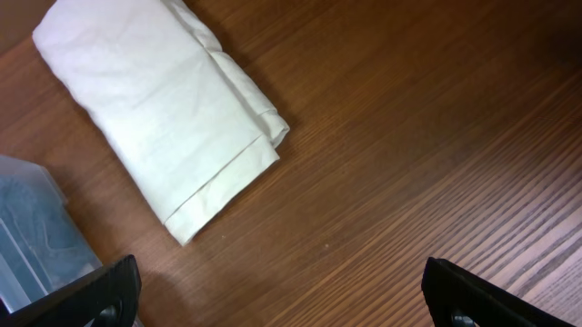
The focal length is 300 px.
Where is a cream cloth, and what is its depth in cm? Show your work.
Position in the image: (193, 126)
Edge pixels: (104, 135), (219, 43)
Size in pixels = sqrt((219 - 104)**2 + (135 - 43)**2) = 147 px
Real size ~ 17.4 cm
Distance from the camera = focal length * real size / size in pixels = 300 * 17.4 / 147 = 35.5 cm
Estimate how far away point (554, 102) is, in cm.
33.7
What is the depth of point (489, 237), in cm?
32.1
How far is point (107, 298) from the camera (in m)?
0.076
